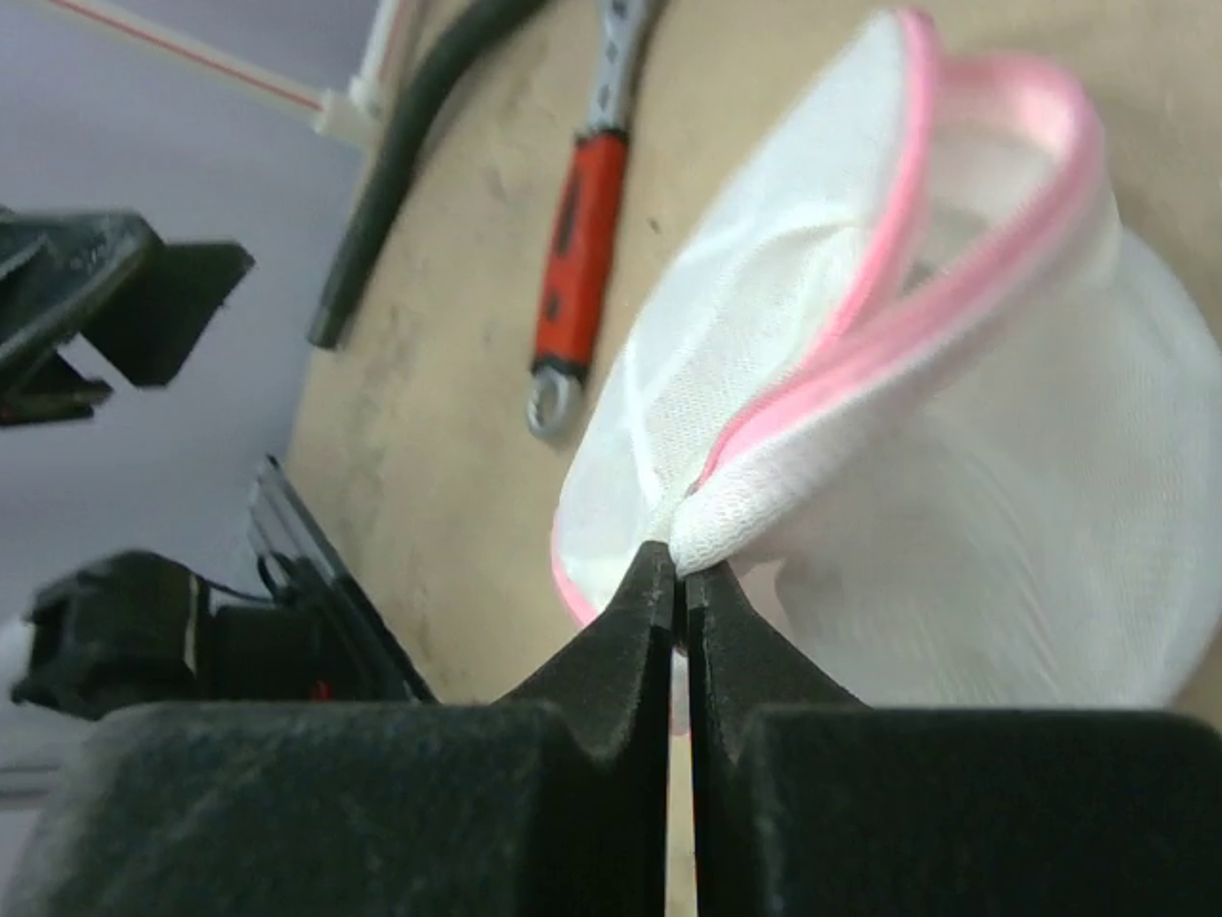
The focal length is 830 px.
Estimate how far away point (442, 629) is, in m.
0.420
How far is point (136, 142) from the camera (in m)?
0.630
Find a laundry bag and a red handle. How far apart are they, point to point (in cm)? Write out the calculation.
Laundry bag: pixel (946, 425), depth ≈ 16.0 cm
Red handle: pixel (592, 195), depth ≈ 34.4 cm
Offset across the image ≈ 13.9 cm
Depth offset = 34.4 - 16.0 = 18.4 cm
Straight-line distance = √(offset across the image² + depth offset²) = √(13.9² + 18.4²) = 23.1 cm
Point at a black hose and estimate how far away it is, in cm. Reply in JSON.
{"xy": [401, 148], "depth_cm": 53.9}
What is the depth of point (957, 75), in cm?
18.3
